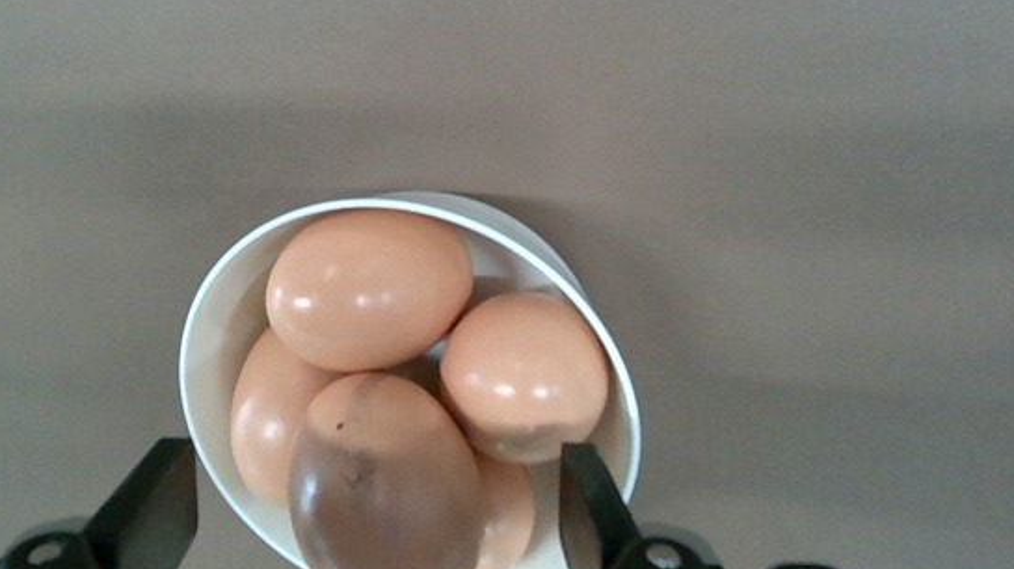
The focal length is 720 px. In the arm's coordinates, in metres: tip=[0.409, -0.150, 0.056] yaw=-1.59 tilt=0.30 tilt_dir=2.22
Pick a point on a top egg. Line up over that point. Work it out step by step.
Top egg: at (386, 501)
Going straight down, the gripper lands at: (383, 465)
Gap right in the image ≈ 0.005 m
Gap up in the image ≈ 0.002 m
Image right, in the arm's axes = (cos(yaw), sin(yaw)) = (cos(-1.59), sin(-1.59)) = (-0.019, -1.000)
Image up, in the arm's axes = (-sin(yaw), cos(yaw)) = (1.000, -0.019)
Move = gap right · image right + gap up · image up = 0.005 · (-0.019, -1.000) + 0.002 · (1.000, -0.019) = (0.002, -0.005) m
New position = tip + move = (0.409, -0.150) + (0.002, -0.005) = (0.411, -0.155) m
Distance to move = √(0.002² + (-0.005)²) = 0.005 m
Lined up already (within 0.02 m)? 0.005 < 0.02, so yes
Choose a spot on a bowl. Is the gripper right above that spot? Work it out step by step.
Bowl: at (213, 315)
Going straight down, the gripper lands at: (383, 465)
Gap right in the image ≈ -0.055 m
Gap up in the image ≈ 0.019 m
Image right, in the arm's axes = (cos(yaw), sin(yaw)) = (cos(-1.59), sin(-1.59)) = (-0.019, -1.000)
Image up, in the arm's axes = (-sin(yaw), cos(yaw)) = (1.000, -0.019)
Move = gap right · image right + gap up · image up = -0.055 · (-0.019, -1.000) + 0.019 · (1.000, -0.019) = (0.020, 0.055) m
New position = tip + move = (0.409, -0.150) + (0.020, 0.055) = (0.429, -0.095) m
Distance to move = √(0.020² + 0.055²) = 0.059 m
Lined up (within 0.02 m)? 0.059 ≥ 0.02, so no
